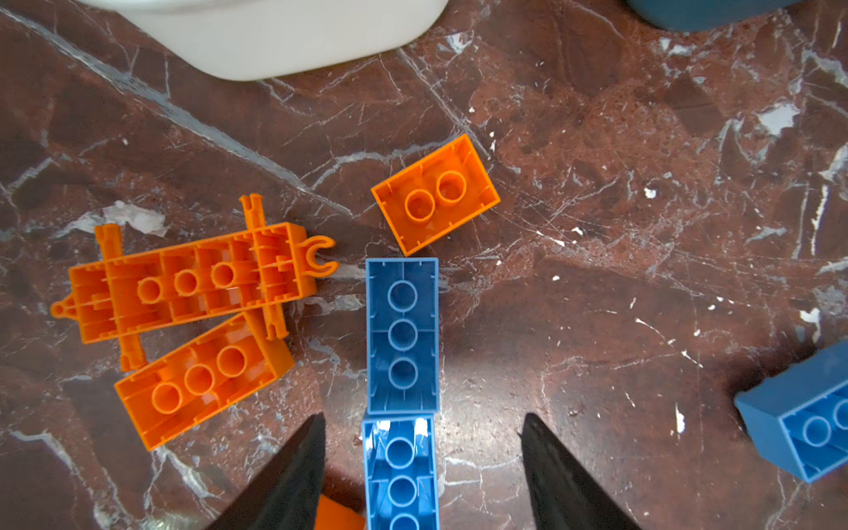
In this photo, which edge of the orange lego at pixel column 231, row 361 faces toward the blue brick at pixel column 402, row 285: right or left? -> Right.
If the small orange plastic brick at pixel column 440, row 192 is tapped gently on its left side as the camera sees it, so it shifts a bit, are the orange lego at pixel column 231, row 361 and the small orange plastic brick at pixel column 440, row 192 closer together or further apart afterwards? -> Further apart.
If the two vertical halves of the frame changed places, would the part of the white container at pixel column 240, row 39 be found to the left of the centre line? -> No.
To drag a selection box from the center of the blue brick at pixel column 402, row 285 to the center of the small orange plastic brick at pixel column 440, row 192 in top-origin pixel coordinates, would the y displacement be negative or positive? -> Negative.
